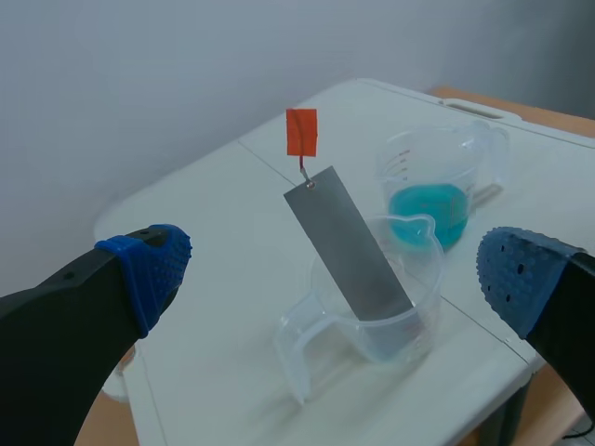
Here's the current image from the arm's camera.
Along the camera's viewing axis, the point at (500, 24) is 101.2 cm out.
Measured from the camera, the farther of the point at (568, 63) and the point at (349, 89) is the point at (568, 63).
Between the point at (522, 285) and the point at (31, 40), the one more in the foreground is the point at (522, 285).
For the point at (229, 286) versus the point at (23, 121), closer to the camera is the point at (229, 286).
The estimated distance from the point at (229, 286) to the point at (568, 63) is 149.0 cm.
